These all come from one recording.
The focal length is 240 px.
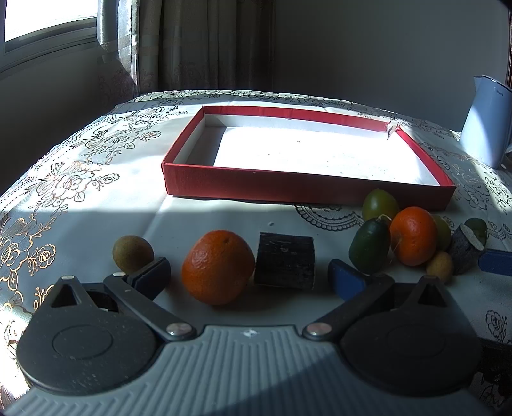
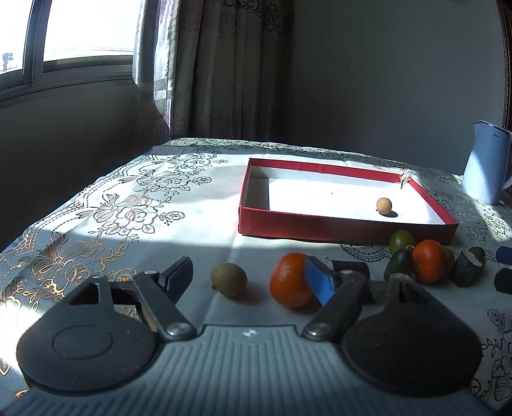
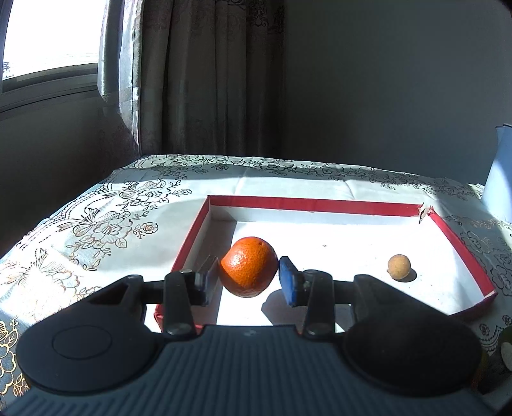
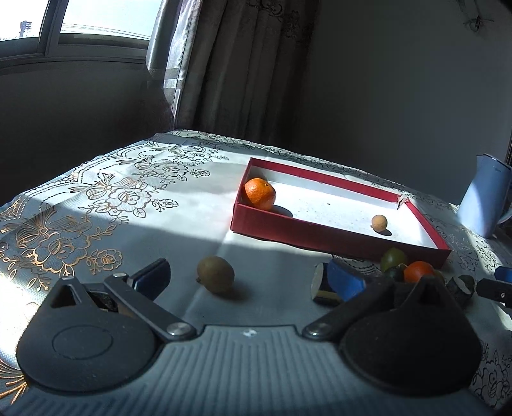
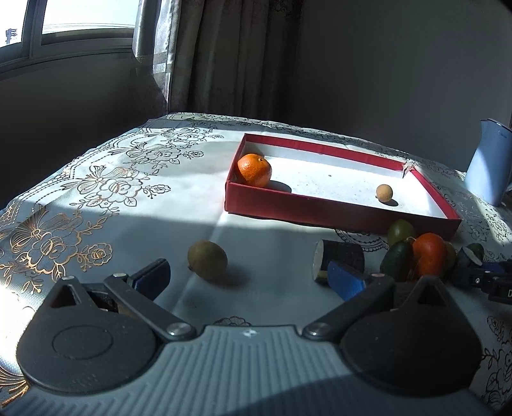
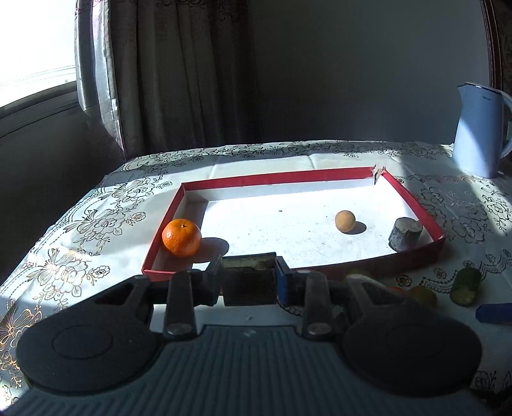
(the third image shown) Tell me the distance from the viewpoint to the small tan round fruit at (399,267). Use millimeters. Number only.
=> 198
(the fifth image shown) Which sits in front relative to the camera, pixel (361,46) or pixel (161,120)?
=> pixel (161,120)
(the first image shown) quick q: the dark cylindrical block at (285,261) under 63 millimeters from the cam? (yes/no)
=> No
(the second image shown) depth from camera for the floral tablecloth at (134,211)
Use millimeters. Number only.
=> 287
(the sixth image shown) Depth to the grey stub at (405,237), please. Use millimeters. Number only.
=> 212
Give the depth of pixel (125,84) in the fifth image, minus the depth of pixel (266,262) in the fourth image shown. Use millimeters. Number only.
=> 421
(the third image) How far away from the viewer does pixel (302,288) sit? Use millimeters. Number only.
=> 103
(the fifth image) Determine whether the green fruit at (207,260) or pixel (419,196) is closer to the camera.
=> green fruit at (207,260)
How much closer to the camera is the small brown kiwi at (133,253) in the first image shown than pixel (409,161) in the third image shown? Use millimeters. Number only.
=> 894
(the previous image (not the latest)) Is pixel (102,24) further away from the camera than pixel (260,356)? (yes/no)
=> Yes
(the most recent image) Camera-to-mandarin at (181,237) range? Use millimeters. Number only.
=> 235
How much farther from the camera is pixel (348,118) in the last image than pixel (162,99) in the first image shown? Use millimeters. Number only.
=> 639
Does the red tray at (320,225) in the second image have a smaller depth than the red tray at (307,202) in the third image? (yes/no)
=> Yes
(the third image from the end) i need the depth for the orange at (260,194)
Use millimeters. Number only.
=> 282
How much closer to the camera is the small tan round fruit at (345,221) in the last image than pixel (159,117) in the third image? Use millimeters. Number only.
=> 342
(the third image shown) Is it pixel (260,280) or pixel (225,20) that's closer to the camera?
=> pixel (260,280)
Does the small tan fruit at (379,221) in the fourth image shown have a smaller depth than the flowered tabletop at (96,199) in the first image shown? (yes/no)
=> No
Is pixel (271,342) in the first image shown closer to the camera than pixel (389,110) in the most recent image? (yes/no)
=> Yes
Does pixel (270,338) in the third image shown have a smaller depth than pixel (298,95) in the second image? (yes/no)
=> Yes
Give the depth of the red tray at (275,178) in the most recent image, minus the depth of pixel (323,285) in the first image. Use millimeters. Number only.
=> 208
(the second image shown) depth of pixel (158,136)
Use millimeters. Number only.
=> 705
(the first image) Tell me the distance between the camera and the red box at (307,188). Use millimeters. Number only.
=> 199
